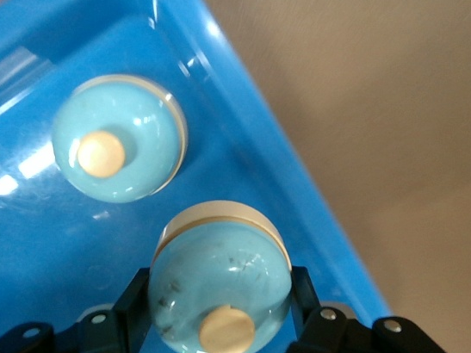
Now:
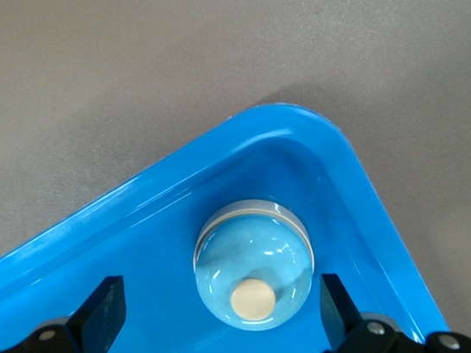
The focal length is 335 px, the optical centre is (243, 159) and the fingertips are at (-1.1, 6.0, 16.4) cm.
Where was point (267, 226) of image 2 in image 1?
[136, 95]
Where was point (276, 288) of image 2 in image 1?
[129, 151]
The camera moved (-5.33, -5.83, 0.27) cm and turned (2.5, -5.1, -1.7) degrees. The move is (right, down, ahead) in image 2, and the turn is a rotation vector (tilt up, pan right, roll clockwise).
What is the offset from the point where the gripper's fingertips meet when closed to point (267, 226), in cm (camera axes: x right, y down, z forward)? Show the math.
In image 1: (136, 95)
Lens distortion: small
Corrected for the turn = (136, 95) rotated by (-2.5, 5.1, 1.7) degrees = (170, 109)
Parallax in y = 109 − 226 = -117 px
Pixels from centre = 109 − 159 = -50 px
Depth = (focal length × move down − pixels from centre × move ahead) / parallax = (335 × (-5.83) − (-50) × 0.27) / (-117) = (-1953.05 − (-13.5)) / (-117) = -1939.55 / (-117) = 16.6 cm
Right of the camera = (x − centre x) × depth / focal length = (267 − 243) × 16.6 / 335 = 1.2 cm
Down from the camera = (y − centre y) × depth / focal length = (226 − 159) × 16.6 / 335 = 3.3 cm
From the fingertips = (right, down, depth) − fingertips = (1.2, 3.3, 16.6) − (-1.1, 6.0, 16.4) = (2.3, -2.7, 0.2) cm
Between the fingers? no
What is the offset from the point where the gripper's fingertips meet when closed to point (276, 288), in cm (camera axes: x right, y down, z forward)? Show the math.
In image 1: (129, 151)
Lens distortion: small
Corrected for the turn = (129, 151) rotated by (-2.5, 5.1, 1.7) degrees = (161, 163)
Parallax in y = 163 − 288 = -125 px
Pixels from centre = 163 − 159 = 4 px
Depth = (focal length × move down − pixels from centre × move ahead) / parallax = (335 × (-5.83) − 4 × 0.27) / (-125) = (-1953.05 − 1.08) / (-125) = -1954.13 / (-125) = 15.6 cm
Right of the camera = (x − centre x) × depth / focal length = (276 − 243) × 15.6 / 335 = 1.5 cm
Down from the camera = (y − centre y) × depth / focal length = (288 − 159) × 15.6 / 335 = 6.0 cm
From the fingertips = (right, down, depth) − fingertips = (1.5, 6.0, 15.6) − (-1.1, 6.0, 16.4) = (2.6, 0.0, -0.8) cm
Between the fingers? maybe
